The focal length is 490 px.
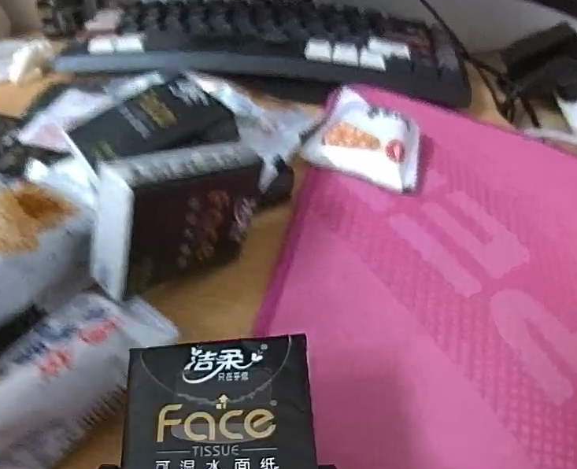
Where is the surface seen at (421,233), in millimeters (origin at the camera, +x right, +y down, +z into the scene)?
(61, -2, 220)

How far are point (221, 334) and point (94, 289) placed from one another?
0.050 meters

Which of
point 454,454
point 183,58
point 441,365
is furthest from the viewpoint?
point 183,58

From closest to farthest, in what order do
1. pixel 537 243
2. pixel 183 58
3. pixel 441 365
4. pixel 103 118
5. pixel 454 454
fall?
pixel 454 454 < pixel 441 365 < pixel 103 118 < pixel 537 243 < pixel 183 58

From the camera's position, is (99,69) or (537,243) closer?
(537,243)

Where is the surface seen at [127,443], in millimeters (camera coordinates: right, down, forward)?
(-37, 47, 100)

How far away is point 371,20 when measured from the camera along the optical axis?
0.365 metres

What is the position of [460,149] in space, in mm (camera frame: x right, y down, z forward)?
(103, -54, 279)

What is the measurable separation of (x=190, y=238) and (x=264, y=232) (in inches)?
2.01

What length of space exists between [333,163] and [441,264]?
0.254ft

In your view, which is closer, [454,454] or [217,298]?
[454,454]

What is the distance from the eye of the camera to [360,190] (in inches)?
9.43

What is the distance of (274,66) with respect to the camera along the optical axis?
32.5 centimetres

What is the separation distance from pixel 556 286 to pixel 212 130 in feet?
0.551

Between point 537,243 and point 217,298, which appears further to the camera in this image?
point 537,243

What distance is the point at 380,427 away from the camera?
150 mm

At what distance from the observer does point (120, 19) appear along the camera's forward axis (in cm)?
37.0

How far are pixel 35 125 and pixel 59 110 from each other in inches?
0.65

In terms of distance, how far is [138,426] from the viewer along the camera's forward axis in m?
0.103

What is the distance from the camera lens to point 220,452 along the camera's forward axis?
0.098m

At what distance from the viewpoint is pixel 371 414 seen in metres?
0.153

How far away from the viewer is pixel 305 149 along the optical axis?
0.847ft

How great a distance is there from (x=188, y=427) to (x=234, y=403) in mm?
12
